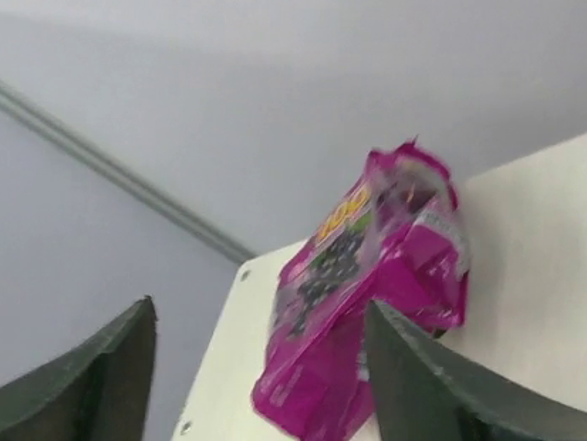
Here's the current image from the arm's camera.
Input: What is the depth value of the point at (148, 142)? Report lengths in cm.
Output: 88.2 centimetres
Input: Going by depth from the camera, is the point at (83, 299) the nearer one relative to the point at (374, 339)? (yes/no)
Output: no
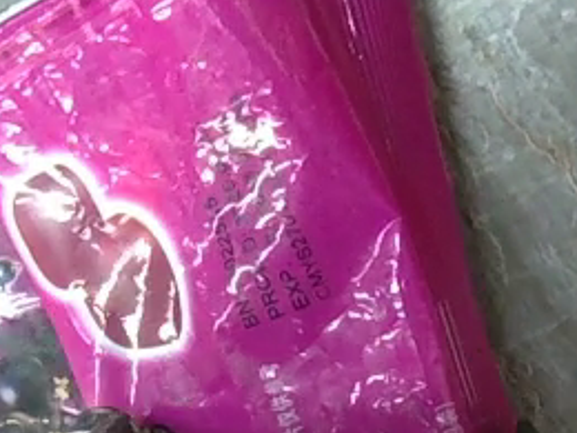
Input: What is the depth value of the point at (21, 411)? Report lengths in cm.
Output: 15.3 centimetres
